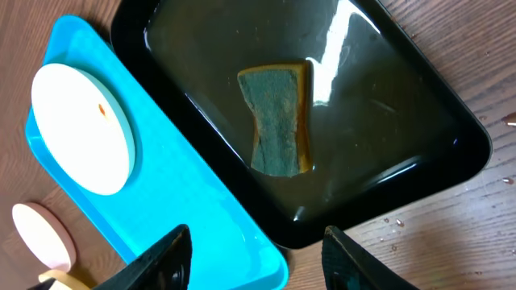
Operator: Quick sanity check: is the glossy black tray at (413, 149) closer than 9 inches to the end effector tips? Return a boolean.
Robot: true
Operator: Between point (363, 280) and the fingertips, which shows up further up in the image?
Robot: the fingertips
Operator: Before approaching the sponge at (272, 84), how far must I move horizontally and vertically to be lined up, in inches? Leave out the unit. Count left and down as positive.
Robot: -0.5, -1.1
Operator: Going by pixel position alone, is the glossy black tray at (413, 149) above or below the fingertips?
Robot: above
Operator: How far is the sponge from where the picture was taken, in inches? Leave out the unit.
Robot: 8.2
